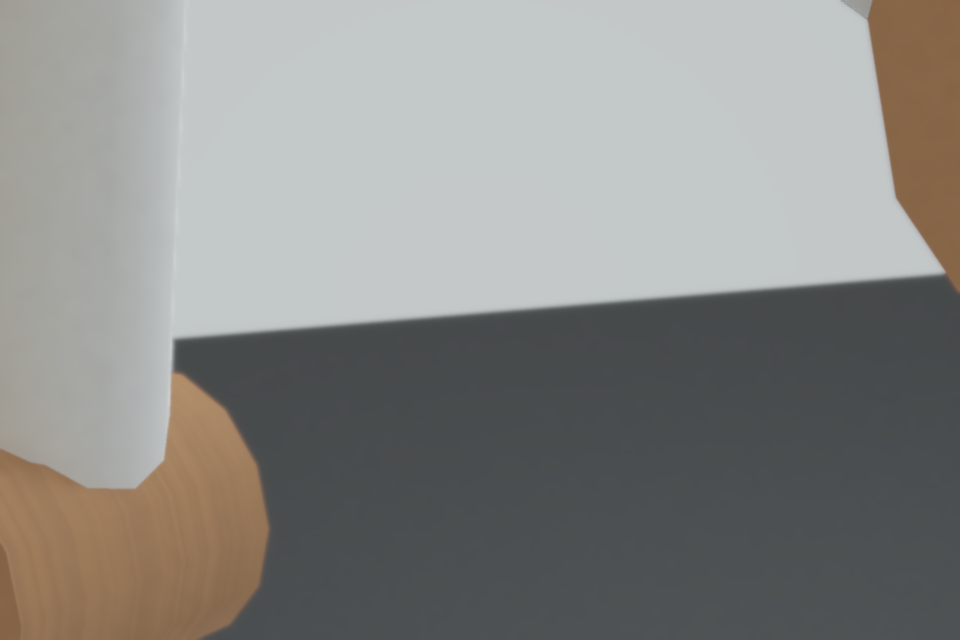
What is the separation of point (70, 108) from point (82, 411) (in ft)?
0.25

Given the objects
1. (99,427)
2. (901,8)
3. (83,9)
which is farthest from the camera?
(99,427)

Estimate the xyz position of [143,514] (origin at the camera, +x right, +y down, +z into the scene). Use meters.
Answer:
(-0.089, 0.051, 0.431)

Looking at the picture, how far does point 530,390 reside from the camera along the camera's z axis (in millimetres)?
4432

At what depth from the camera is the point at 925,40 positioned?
16.6 cm

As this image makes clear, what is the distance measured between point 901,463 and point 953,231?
12.438 feet

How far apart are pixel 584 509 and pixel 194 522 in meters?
3.04

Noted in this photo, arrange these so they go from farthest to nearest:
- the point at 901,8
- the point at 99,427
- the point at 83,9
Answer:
1. the point at 99,427
2. the point at 83,9
3. the point at 901,8

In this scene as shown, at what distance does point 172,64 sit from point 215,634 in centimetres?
246.4

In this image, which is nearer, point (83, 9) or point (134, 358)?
point (83, 9)

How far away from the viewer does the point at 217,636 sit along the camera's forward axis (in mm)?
2766

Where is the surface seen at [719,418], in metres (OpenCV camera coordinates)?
(0.613, 0.252, 4.186)

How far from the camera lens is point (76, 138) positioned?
39.7cm

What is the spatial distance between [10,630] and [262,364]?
430.2 cm

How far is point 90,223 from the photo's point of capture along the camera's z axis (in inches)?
15.89

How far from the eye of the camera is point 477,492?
3556 millimetres

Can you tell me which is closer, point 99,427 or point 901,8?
point 901,8

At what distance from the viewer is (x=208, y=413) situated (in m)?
0.47

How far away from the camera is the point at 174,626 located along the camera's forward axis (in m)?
0.45

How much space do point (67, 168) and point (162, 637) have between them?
5.31 inches

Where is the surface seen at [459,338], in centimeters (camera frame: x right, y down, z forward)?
(-6.3, 5.7, 504.5)

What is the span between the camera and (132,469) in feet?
1.41
